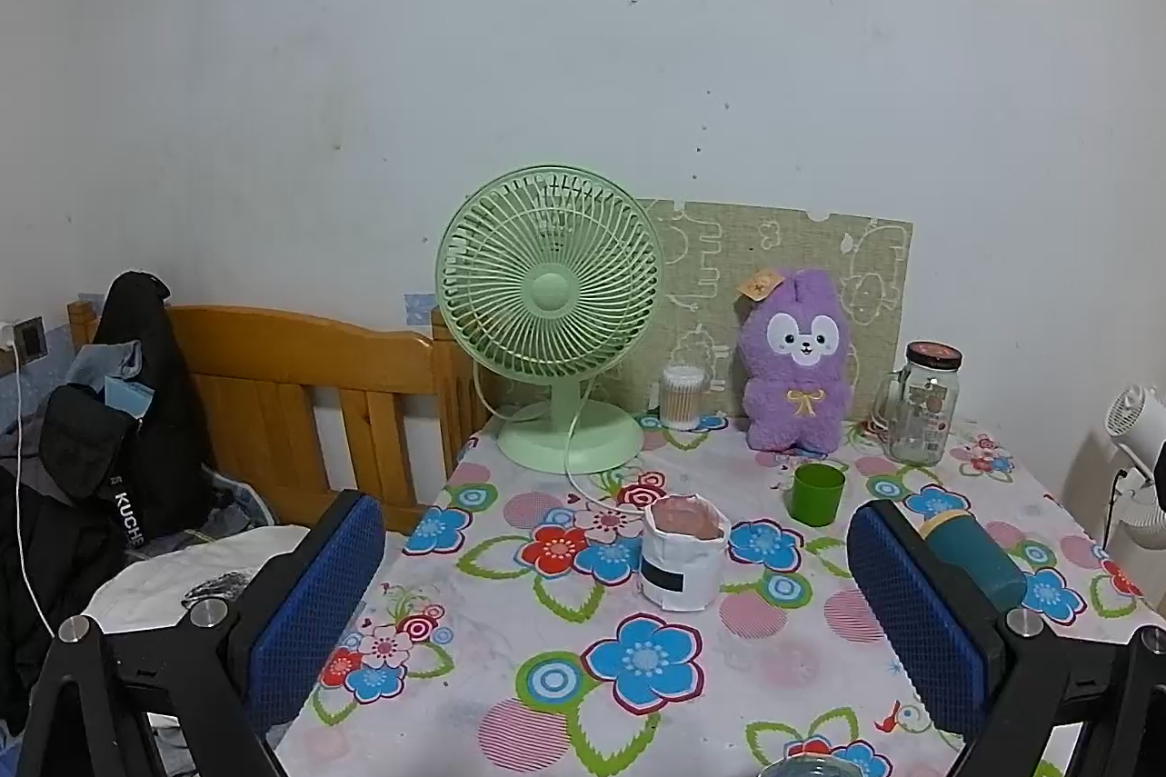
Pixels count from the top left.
If a banner gradually covered the image from the bottom up, which of the green cup or the purple plush would be hidden first?
A. the purple plush
B. the green cup
B. the green cup

If objects were handed over in order from the top of the image to the bottom, which of the green cup or the purple plush would be handed over first?
A. the purple plush
B. the green cup
A. the purple plush

If a spotlight crossed the photo starting at the left edge, would it light the purple plush after or before lighting the centre?
A. before
B. after
B. after

